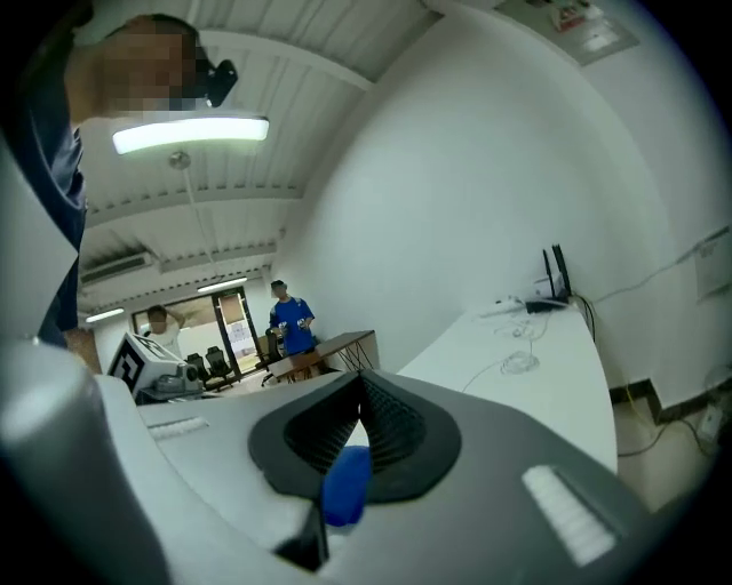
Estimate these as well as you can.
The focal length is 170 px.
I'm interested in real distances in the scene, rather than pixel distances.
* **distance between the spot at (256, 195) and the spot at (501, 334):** 255.5 cm.
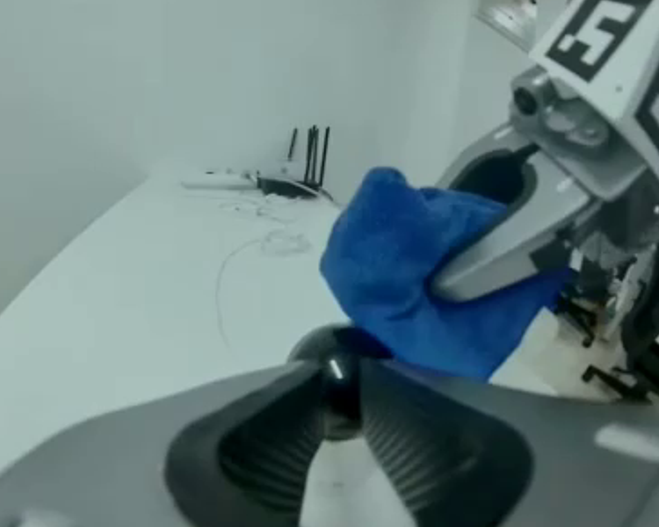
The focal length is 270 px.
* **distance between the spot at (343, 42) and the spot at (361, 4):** 17.9 cm.
